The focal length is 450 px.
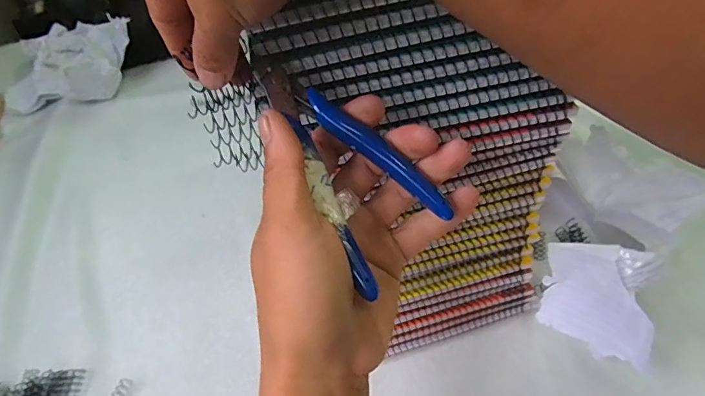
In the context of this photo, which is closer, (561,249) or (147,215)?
(561,249)

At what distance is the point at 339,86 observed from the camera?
25.0 cm

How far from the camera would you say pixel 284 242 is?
17.1 cm

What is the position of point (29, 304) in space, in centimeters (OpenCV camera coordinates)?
(-37.3, 12.3, 51.7)

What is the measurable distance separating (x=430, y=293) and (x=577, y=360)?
154 mm

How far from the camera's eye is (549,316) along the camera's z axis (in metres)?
0.421

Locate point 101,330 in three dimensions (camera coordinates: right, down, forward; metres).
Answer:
(-0.273, 0.144, 0.486)

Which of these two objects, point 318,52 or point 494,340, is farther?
point 494,340

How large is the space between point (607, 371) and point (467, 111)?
0.945 feet

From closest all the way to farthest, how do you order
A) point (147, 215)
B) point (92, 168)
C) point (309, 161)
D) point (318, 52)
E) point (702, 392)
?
point (309, 161) < point (318, 52) < point (702, 392) < point (147, 215) < point (92, 168)

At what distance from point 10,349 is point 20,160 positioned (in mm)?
370

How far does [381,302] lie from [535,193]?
19.9 cm

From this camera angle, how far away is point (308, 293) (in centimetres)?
16.7

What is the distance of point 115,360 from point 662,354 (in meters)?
0.525

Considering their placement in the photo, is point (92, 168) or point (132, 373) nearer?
point (132, 373)

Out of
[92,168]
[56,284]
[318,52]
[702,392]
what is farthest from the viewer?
[92,168]

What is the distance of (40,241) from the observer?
586 mm

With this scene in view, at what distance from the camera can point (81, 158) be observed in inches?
27.53

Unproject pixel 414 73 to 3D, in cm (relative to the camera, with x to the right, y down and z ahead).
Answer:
(3.5, -7.0, 25.2)

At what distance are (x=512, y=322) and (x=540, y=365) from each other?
0.149 feet

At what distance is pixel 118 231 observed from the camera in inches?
23.18

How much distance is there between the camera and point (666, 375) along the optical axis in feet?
1.274

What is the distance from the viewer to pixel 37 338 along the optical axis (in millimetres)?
482
